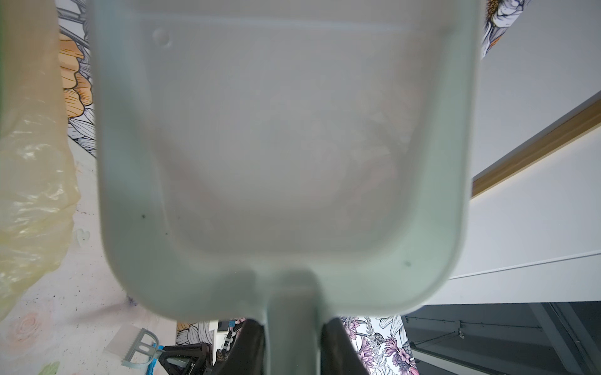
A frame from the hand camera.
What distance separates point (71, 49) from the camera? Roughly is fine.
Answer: About 13 inches
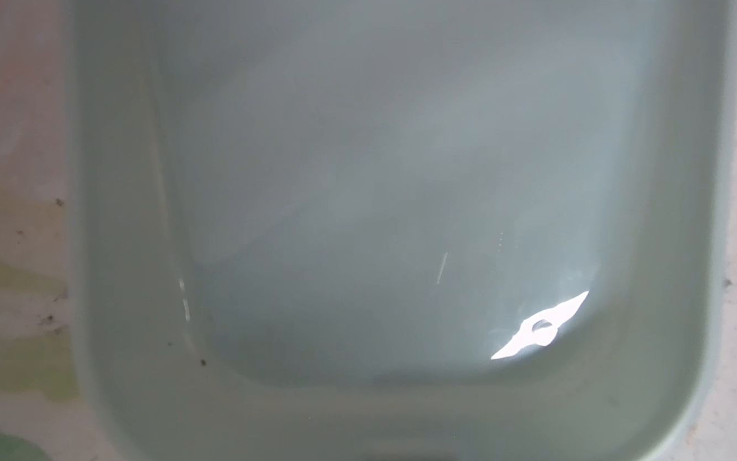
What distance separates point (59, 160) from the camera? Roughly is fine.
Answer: About 4 inches
